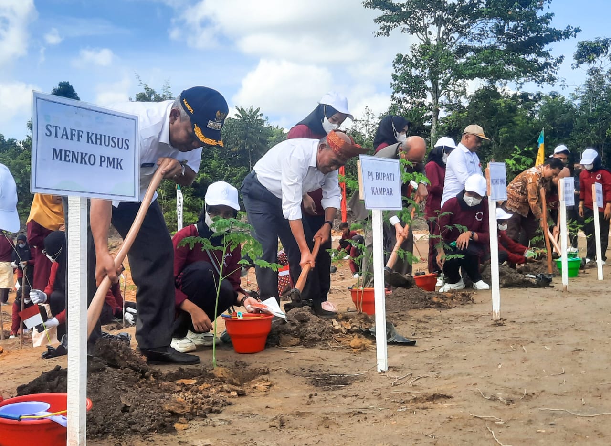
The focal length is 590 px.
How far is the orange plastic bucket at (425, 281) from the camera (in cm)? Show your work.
Edges: (413, 278), (436, 278)
Actual span ~ 29.0 cm
Span in pixels = 436 - 413 = 23 px
Distance from the camera = focal length * actual span / span in pixels = 590 * 29.0 / 23 = 743.9 cm
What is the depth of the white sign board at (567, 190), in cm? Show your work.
Edges: (566, 177), (568, 206)
Actual span ~ 37.3 cm
Span in pixels = sqrt((568 - 566)**2 + (206 - 177)**2) = 29 px
Distance from the camera = focal length * actual span / span in pixels = 590 * 37.3 / 29 = 758.9 cm
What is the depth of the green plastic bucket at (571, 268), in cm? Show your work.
Edges: (554, 260), (581, 260)
Actual span ~ 40.2 cm
Span in pixels = 581 - 554 = 27 px
Distance from the camera = focal length * actual span / span in pixels = 590 * 40.2 / 27 = 878.4 cm
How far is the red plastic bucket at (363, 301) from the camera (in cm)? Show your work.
Edges: (367, 287), (368, 315)
Actual span ~ 28.0 cm
Span in pixels = sqrt((368 - 367)**2 + (315 - 287)**2) = 28 px
Distance from the camera = focal length * actual span / span in pixels = 590 * 28.0 / 28 = 590.0 cm
